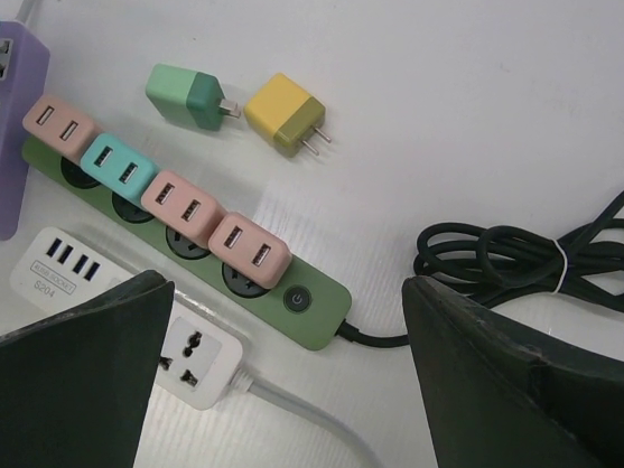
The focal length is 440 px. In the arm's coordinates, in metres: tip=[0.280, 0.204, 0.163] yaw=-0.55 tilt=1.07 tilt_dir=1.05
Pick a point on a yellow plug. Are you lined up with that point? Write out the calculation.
Yellow plug: at (281, 113)
Going straight down, the gripper lands at: (297, 299)
Gap right in the picture ≈ -0.011 m
Gap up in the picture ≈ 0.126 m
Picture right, in the arm's axes = (cos(yaw), sin(yaw)) = (cos(-0.55), sin(-0.55)) = (0.853, -0.523)
Picture up, in the arm's axes = (-sin(yaw), cos(yaw)) = (0.523, 0.853)
Move = gap right · picture right + gap up · picture up = -0.011 · (0.853, -0.523) + 0.126 · (0.523, 0.853) = (0.057, 0.113) m
Target = tip + move = (0.280, 0.204) + (0.057, 0.113) = (0.337, 0.317) m
Distance to move = √(0.057² + 0.113²) = 0.127 m
Lined up (within 0.02 m)? 0.127 ≥ 0.02, so no
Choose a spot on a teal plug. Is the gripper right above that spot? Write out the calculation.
Teal plug: at (187, 96)
Going straight down, the gripper lands at: (297, 299)
Gap right in the picture ≈ -0.072 m
Gap up in the picture ≈ 0.132 m
Picture right, in the arm's axes = (cos(yaw), sin(yaw)) = (cos(-0.55), sin(-0.55)) = (0.853, -0.523)
Picture up, in the arm's axes = (-sin(yaw), cos(yaw)) = (0.523, 0.853)
Move = gap right · picture right + gap up · picture up = -0.072 · (0.853, -0.523) + 0.132 · (0.523, 0.853) = (0.008, 0.150) m
Target = tip + move = (0.280, 0.204) + (0.008, 0.150) = (0.288, 0.354) m
Distance to move = √(0.008² + 0.150²) = 0.150 m
Lined up (within 0.02 m)? 0.150 ≥ 0.02, so no
